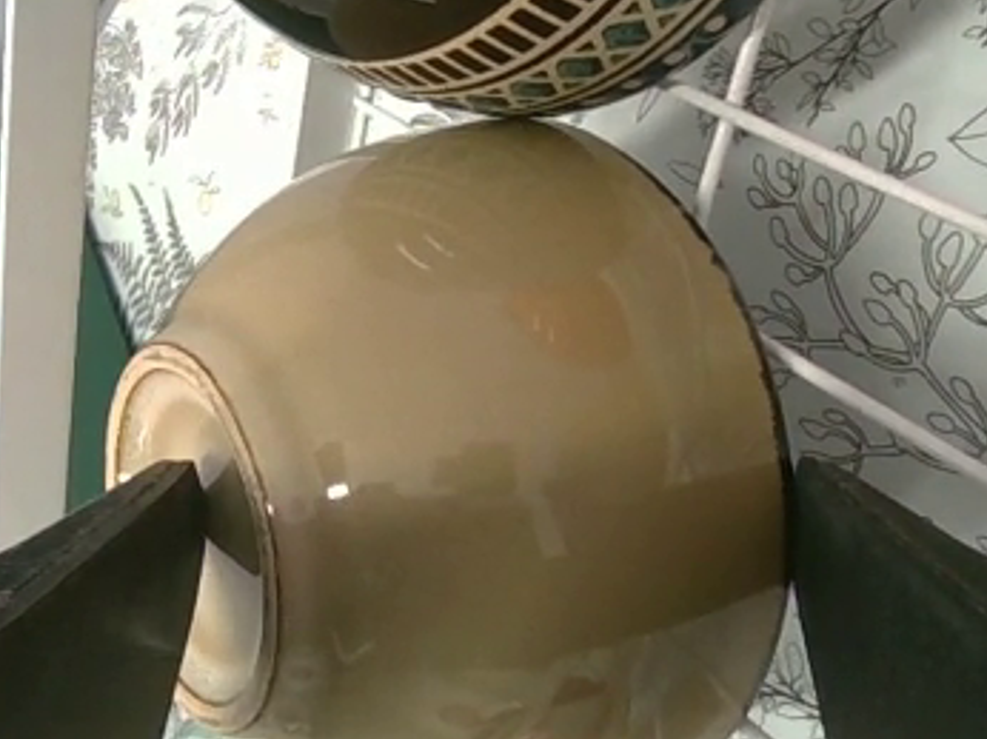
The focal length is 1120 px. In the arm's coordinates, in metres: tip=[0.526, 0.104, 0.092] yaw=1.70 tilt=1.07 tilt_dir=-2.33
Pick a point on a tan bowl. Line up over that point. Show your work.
Tan bowl: pixel (466, 389)
Spot straight below the gripper: (498, 490)
Gap right in the image ≈ 0.013 m (measured in the arm's xy plane; from this camera angle, the point appears left of the landing spot)
Gap up in the image ≈ 0.017 m
Image right, in the arm's axes = (cos(yaw), sin(yaw)) = (cos(1.70), sin(1.70)) = (-0.129, 0.992)
Image up, in the arm's axes = (-sin(yaw), cos(yaw)) = (-0.992, -0.129)
Move = gap right · image right + gap up · image up = 0.013 · (-0.129, 0.992) + 0.017 · (-0.992, -0.129) = (-0.019, 0.011) m
New position = tip + move = (0.526, 0.104) + (-0.019, 0.011) = (0.507, 0.115) m
Distance to move = √((-0.019)² + 0.011²) = 0.022 m
Lined up before the move (within 0.02 m)? 0.022 ≥ 0.02, so no
